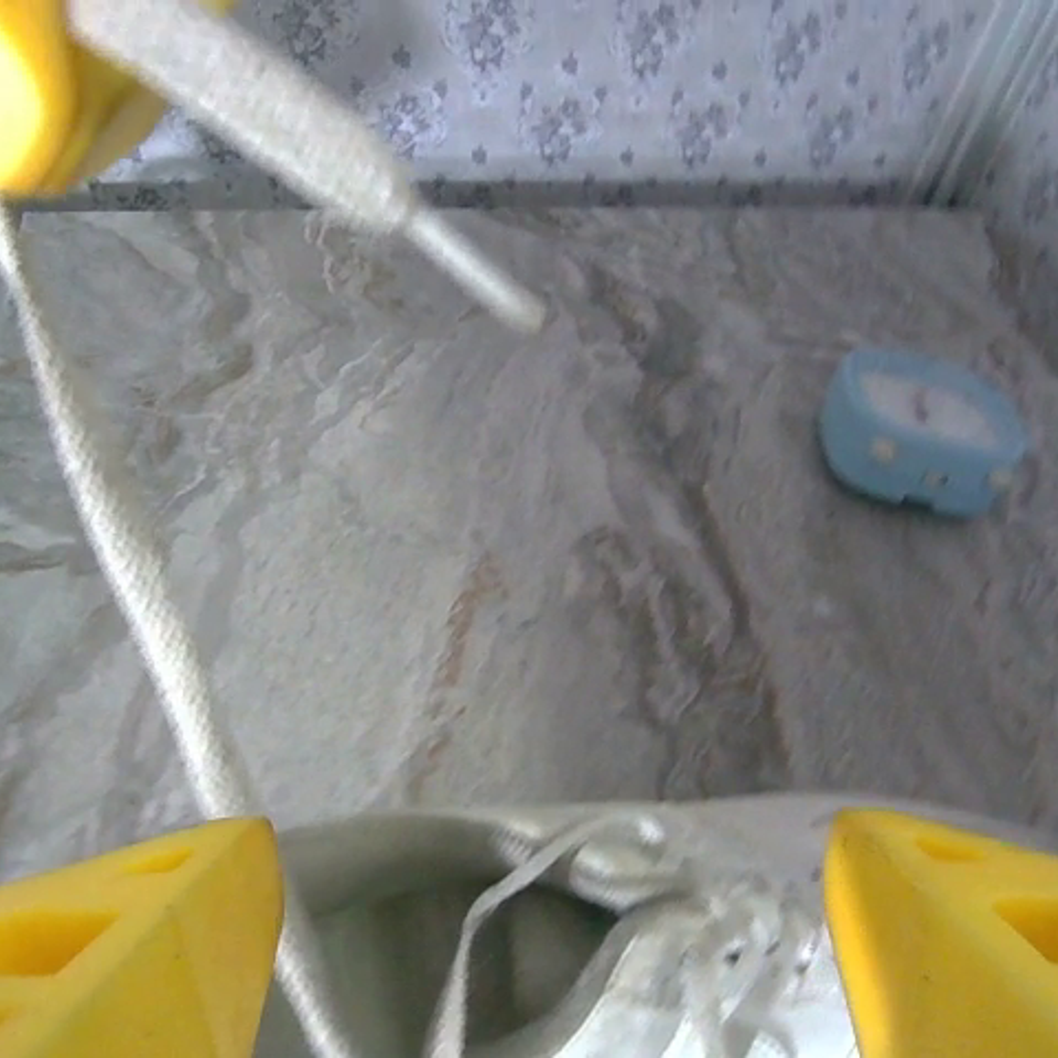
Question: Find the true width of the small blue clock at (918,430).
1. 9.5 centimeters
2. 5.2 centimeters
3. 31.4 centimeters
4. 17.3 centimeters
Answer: 1

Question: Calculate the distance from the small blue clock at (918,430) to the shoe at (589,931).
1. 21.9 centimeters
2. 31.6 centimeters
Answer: 2

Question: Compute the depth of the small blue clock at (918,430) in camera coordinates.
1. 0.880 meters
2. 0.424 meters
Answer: 2

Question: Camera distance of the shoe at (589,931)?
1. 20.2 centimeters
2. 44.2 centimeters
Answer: 1

